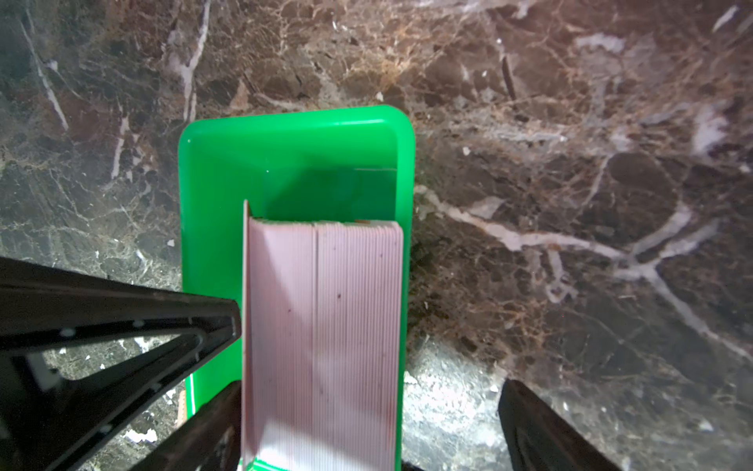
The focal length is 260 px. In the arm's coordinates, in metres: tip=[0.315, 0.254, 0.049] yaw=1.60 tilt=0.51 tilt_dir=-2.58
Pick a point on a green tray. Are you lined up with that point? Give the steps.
Green tray: pixel (296, 180)
Where the gripper would land: (374, 393)
Gap right in the picture ≈ -0.051 m
Gap up in the picture ≈ 0.079 m
Picture right, in the arm's axes = (cos(yaw), sin(yaw)) = (cos(1.60), sin(1.60)) = (-0.029, 1.000)
Picture up, in the arm's axes = (-sin(yaw), cos(yaw)) = (-1.000, -0.029)
Move = gap right × picture right + gap up × picture up = -0.051 × (-0.029, 1.000) + 0.079 × (-1.000, -0.029) = (-0.078, -0.053) m
Target = tip + move = (0.315, 0.254) + (-0.078, -0.053) = (0.237, 0.201) m
Length of the move = √((-0.078)² + (-0.053)²) = 0.094 m
Lined up (within 0.02 m)? 0.094 ≥ 0.02, so no
